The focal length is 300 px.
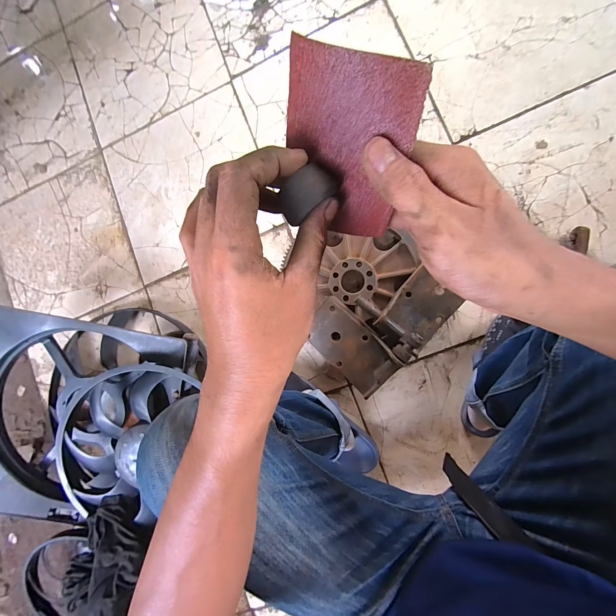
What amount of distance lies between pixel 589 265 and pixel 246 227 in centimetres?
16.4

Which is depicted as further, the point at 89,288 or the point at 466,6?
the point at 89,288

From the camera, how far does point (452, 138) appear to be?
24.95 inches

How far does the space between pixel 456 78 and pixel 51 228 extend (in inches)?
42.16

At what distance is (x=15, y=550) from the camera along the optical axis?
2.611ft

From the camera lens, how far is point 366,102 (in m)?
0.14

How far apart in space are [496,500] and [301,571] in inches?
9.12

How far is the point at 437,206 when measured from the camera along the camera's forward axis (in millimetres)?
133

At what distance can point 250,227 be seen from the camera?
0.14m

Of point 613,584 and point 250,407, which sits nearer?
point 250,407

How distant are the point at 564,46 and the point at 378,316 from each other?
0.67 meters

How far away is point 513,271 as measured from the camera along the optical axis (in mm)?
135

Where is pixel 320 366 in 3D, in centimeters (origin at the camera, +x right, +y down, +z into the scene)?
(2.7, 13.4, 67.4)

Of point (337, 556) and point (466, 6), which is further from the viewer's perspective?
point (466, 6)

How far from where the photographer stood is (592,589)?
25.6 cm

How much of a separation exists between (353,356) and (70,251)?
804 mm

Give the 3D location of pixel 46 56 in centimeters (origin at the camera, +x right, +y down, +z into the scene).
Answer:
(-73.6, -70.8, 83.4)

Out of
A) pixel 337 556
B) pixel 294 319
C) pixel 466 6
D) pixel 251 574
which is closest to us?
pixel 294 319

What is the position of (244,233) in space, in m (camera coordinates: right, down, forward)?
(-0.029, -0.034, 0.137)

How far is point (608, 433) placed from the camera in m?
0.24

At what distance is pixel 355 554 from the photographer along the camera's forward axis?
295 mm

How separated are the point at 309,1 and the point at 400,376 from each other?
893 mm

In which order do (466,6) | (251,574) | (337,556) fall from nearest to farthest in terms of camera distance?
(251,574) < (337,556) < (466,6)
